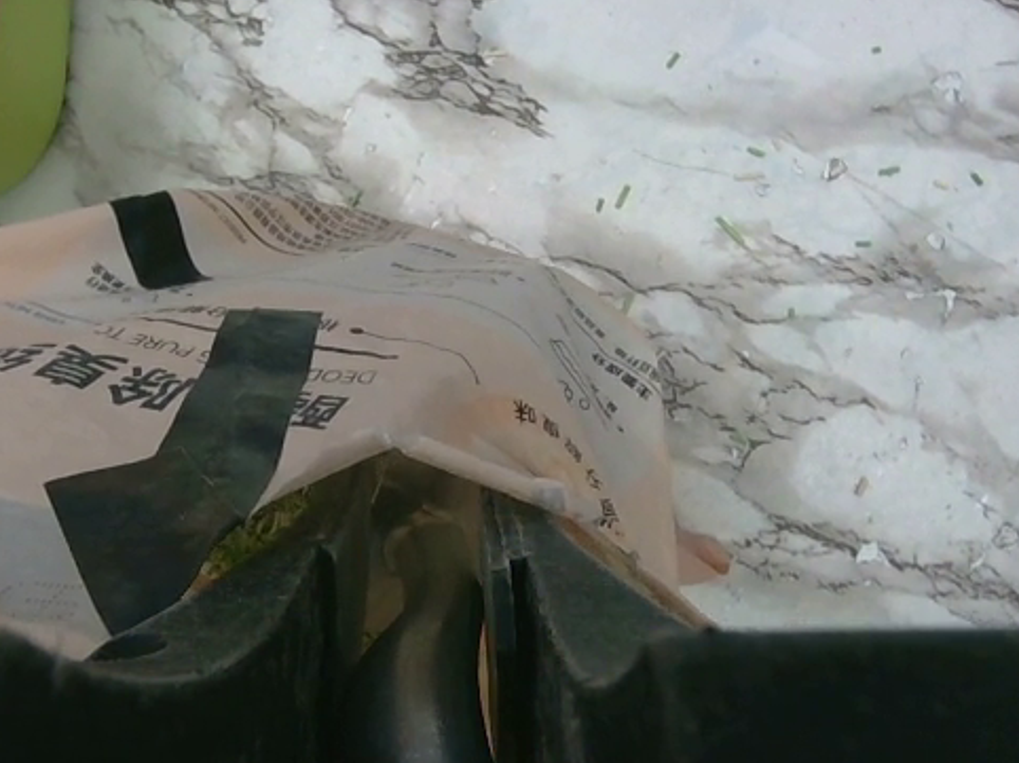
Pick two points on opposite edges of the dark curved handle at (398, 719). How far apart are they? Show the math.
Real size ≈ 1.6 cm
Edge pixels: (342, 729), (480, 705)
Size in the image = sqrt((480 - 342)^2 + (729 - 705)^2) = 140 px
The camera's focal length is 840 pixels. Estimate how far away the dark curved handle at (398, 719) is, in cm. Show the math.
Depth = focal length * real size / size in the image = 840 * 1.6 / 140 = 9.6 cm
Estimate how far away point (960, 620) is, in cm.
27.9
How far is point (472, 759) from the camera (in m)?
0.090
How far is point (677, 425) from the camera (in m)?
0.299
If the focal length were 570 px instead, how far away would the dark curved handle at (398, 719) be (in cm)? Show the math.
Depth = focal length * real size / size in the image = 570 * 1.6 / 140 = 6.5 cm
